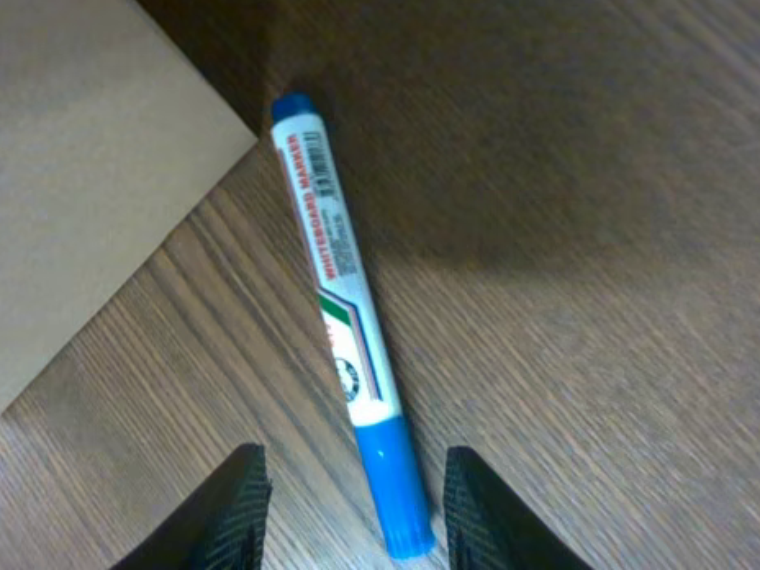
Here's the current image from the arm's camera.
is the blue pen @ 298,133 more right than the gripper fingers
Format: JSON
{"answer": false}
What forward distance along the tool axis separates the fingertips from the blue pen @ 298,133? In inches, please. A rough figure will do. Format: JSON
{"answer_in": 4}
